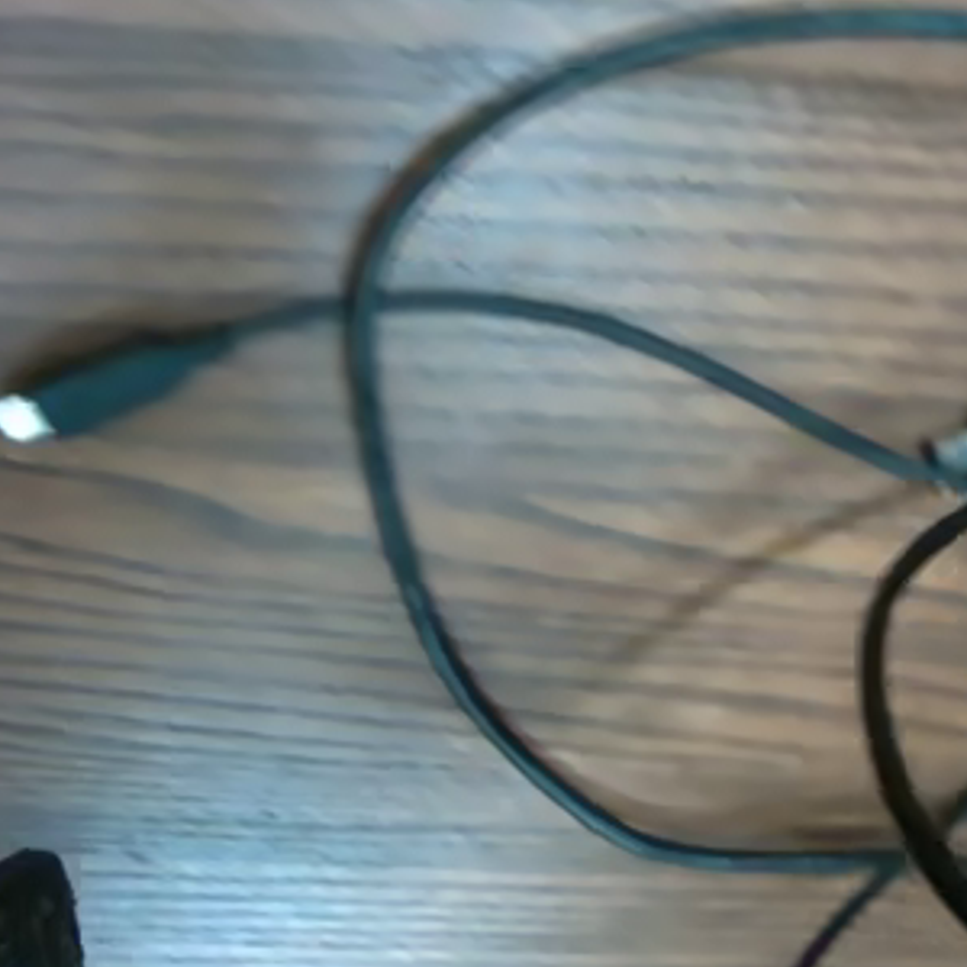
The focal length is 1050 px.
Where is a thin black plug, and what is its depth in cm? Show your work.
Location: (120, 381)
Edge pixels: (2, 427), (233, 335)
Size in pixels = sqrt((233 - 2)^2 + (427 - 335)^2) = 249 px
Real size ≈ 4.2 cm
Distance = focal length * real size / size in pixels = 1050 * 4.2 / 249 = 17.7 cm
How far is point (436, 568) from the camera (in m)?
0.21
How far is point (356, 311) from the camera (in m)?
0.19
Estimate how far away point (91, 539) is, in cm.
19.0
